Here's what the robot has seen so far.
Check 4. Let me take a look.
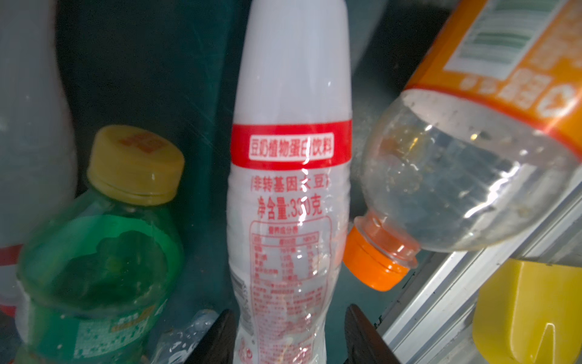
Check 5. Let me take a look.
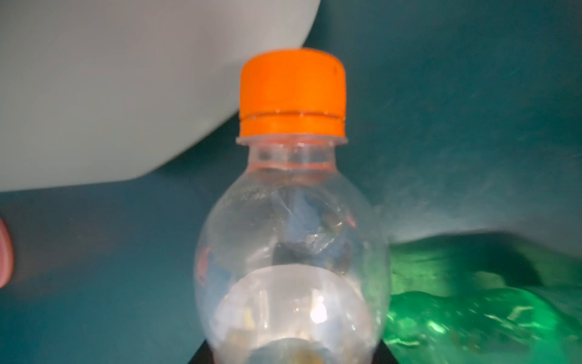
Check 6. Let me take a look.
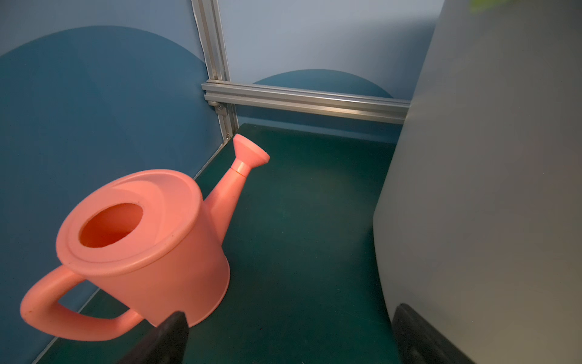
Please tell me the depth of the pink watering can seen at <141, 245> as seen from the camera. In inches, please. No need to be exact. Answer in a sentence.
The depth of the pink watering can seen at <141, 245> is 5 in.
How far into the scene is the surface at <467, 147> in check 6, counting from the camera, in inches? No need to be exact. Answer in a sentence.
The distance from the camera to the surface at <467, 147> in check 6 is 4 in.
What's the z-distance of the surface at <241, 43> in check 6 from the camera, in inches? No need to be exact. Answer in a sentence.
The z-distance from the camera to the surface at <241, 43> in check 6 is 15 in.
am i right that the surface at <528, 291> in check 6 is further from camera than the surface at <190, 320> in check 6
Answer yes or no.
No.
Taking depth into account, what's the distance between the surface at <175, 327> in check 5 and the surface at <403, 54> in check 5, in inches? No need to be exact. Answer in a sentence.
Taking depth into account, the surface at <175, 327> in check 5 and the surface at <403, 54> in check 5 are 10 in apart.
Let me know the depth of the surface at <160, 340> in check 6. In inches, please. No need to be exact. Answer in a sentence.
The depth of the surface at <160, 340> in check 6 is 3 in.
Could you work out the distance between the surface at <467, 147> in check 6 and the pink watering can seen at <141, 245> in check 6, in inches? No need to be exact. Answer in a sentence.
Going straight from the surface at <467, 147> in check 6 to the pink watering can seen at <141, 245> in check 6 covers 8 in.
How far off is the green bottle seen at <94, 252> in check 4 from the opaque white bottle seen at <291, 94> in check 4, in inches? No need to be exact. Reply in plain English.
Straight-line distance, the opaque white bottle seen at <291, 94> in check 4 to the green bottle seen at <94, 252> in check 4: 4 in.
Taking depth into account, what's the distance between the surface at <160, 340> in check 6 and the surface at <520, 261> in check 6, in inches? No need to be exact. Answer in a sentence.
The actual distance between the surface at <160, 340> in check 6 and the surface at <520, 261> in check 6 is close to 6 in.
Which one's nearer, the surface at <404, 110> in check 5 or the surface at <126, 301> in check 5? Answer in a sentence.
Measured from the camera, the closer of the surface at <404, 110> in check 5 and the surface at <126, 301> in check 5 is the surface at <404, 110> in check 5.
